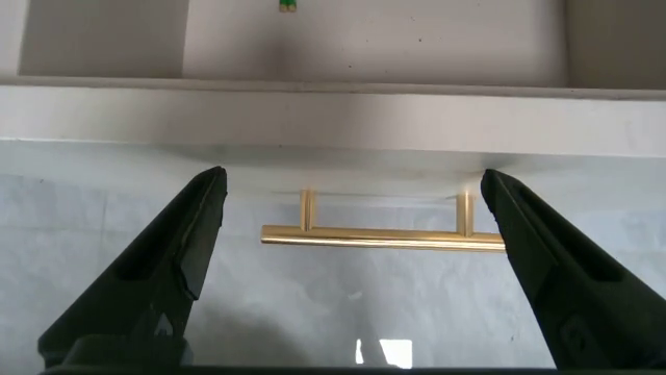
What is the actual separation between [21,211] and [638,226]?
1242 millimetres

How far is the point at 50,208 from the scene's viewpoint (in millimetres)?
689

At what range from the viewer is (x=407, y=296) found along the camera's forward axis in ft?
2.098

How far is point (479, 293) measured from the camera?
632 millimetres

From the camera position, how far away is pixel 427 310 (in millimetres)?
633

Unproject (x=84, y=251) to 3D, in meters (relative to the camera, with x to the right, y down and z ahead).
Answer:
(-0.487, 0.130, 0.670)

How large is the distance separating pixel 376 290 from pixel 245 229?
27.7cm

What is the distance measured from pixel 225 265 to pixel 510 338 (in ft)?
1.801

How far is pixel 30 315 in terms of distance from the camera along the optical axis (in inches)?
25.82

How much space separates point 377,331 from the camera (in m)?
0.623

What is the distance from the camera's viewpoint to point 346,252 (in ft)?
2.103

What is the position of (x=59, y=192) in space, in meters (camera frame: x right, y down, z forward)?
(-0.556, 0.012, 0.694)

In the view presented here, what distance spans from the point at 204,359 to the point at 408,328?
0.387m

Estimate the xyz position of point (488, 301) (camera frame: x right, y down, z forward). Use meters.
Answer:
(0.295, 0.215, 0.629)

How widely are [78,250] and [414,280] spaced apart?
2.174ft

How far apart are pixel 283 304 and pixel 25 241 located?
1.758 ft

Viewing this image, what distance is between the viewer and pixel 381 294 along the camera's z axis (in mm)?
639

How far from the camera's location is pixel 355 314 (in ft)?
2.084
